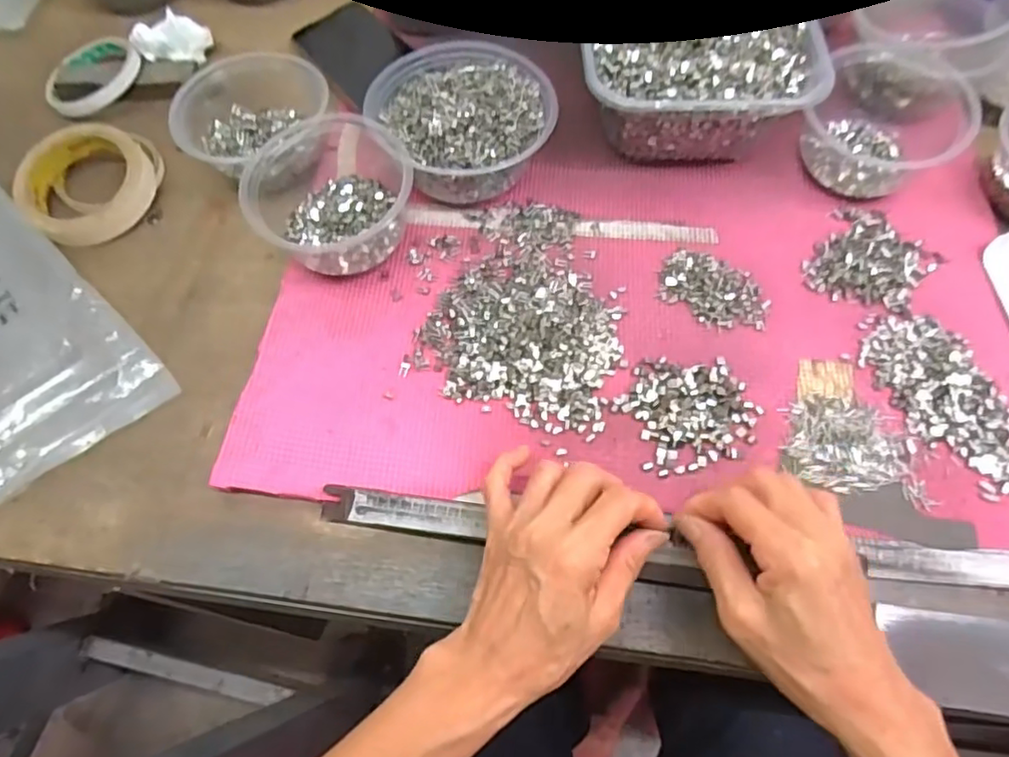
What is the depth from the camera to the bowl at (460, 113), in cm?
48.4
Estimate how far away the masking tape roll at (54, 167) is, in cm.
49.3
